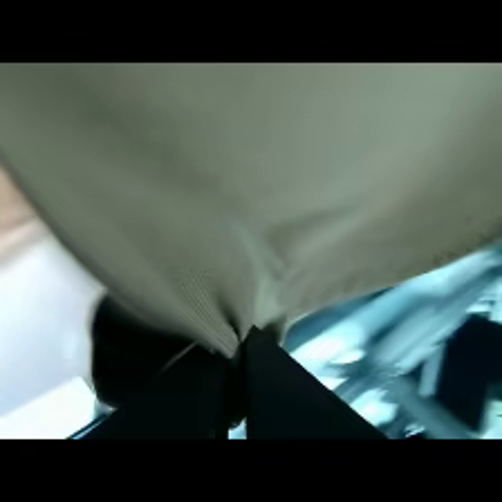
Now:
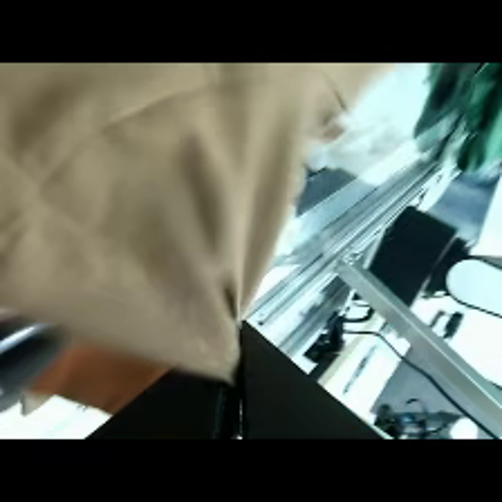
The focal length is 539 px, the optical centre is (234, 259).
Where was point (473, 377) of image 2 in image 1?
out of view
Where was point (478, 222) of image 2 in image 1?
out of view
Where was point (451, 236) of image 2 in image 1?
out of view
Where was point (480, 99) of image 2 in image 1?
out of view
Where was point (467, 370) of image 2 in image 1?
out of view
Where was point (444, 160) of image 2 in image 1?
out of view
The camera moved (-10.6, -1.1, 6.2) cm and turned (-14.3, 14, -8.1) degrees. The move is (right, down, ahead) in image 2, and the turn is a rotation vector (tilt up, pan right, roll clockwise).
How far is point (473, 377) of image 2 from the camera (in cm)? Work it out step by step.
Match in image 1: out of view, so can't triangulate
Depth by eye ≈ 45.4 cm
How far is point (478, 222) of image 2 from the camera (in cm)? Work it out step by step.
Match in image 1: out of view, so can't triangulate
Depth by eye ≈ 202.7 cm
